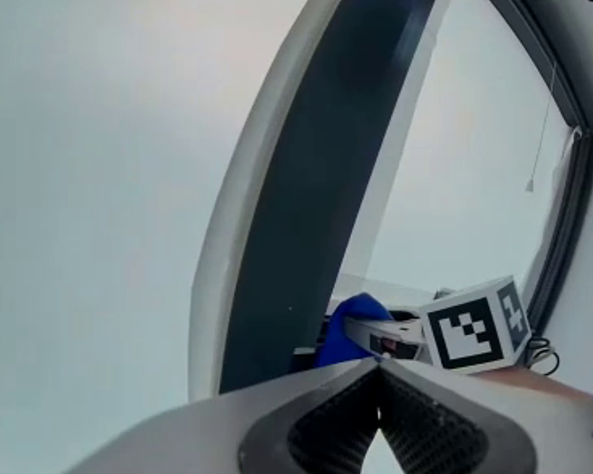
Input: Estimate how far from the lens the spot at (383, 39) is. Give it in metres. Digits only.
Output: 0.210
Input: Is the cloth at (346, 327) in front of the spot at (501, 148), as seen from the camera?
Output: Yes
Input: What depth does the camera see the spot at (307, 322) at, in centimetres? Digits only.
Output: 29.0
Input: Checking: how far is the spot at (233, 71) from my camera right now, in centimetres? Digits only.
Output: 26.6
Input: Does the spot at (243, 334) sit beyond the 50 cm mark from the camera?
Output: No
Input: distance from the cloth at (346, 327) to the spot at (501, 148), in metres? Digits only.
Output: 0.527
